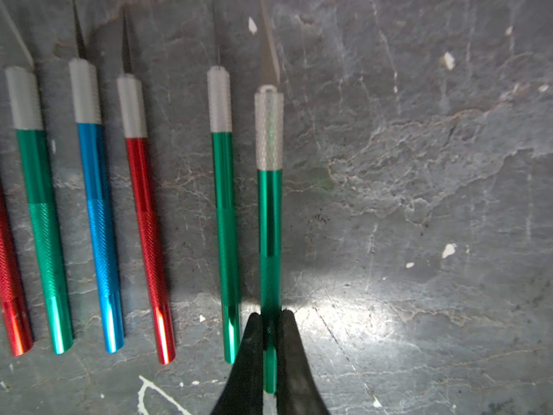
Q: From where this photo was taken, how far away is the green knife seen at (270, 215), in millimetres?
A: Approximately 89 millimetres.
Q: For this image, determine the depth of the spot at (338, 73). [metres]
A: Approximately 0.085 metres.
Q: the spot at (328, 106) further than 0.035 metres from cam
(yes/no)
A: Yes.
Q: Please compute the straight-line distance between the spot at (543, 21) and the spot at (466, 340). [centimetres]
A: Approximately 12.0 centimetres.
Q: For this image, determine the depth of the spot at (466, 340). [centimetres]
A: Approximately 10.8 centimetres.
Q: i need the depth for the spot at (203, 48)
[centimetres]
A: Approximately 8.4 centimetres.
